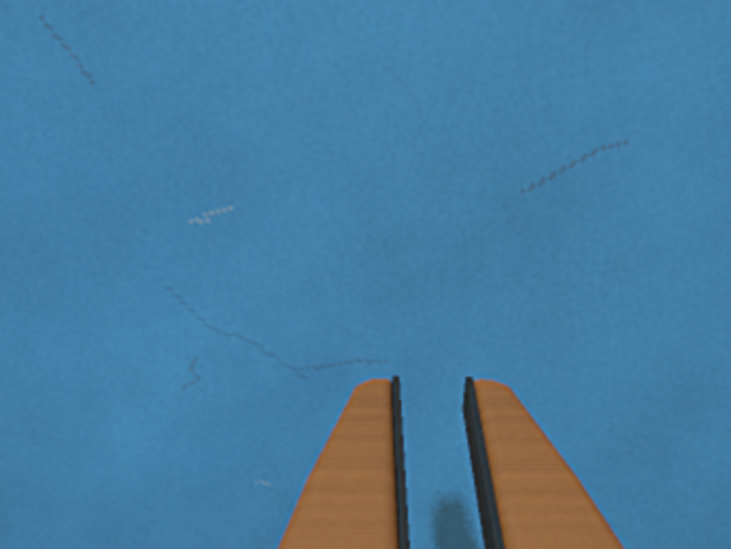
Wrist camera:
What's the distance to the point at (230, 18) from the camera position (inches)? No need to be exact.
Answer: Estimated at 4 inches.
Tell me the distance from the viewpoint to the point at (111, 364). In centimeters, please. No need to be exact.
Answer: It's roughly 13 centimeters from the lens.
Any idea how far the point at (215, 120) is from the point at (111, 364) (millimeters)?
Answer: Just about 51 millimeters.
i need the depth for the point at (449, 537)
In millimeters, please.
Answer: Roughly 155 millimeters.
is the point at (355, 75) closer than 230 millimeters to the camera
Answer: Yep
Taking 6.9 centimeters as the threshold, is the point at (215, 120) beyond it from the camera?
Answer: Yep
